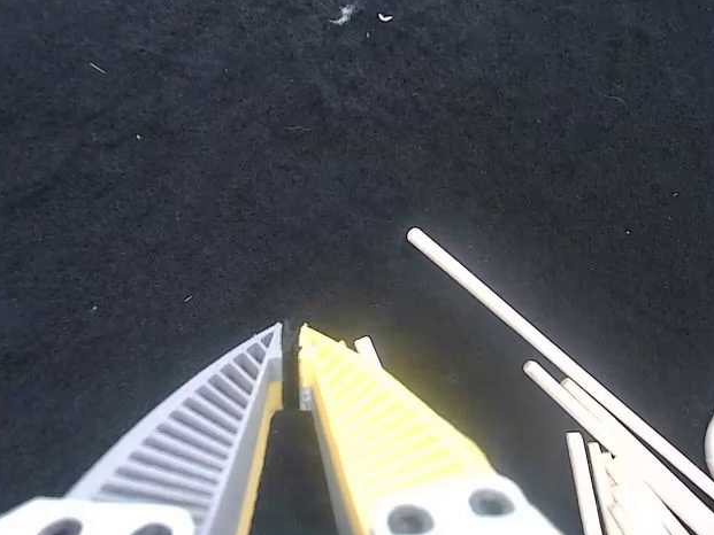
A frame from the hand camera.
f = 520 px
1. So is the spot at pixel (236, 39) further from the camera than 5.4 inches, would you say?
yes
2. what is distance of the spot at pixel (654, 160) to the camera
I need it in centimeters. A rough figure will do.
roughly 25 centimeters
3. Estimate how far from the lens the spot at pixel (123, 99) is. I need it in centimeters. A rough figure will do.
roughly 18 centimeters
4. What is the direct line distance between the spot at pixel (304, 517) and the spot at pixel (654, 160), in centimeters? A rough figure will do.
roughly 22 centimeters
